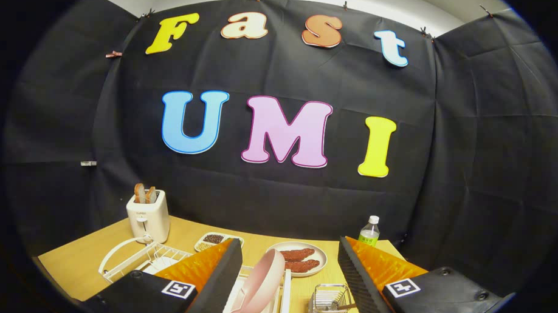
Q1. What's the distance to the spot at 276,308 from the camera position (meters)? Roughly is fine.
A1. 0.31 m.

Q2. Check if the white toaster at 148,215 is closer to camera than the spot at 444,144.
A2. Yes.

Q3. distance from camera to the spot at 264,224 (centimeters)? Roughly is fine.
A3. 79 cm.

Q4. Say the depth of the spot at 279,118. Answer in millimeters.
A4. 777 mm.

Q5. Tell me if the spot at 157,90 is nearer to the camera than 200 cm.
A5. Yes.

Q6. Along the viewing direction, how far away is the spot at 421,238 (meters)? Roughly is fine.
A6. 0.76 m.

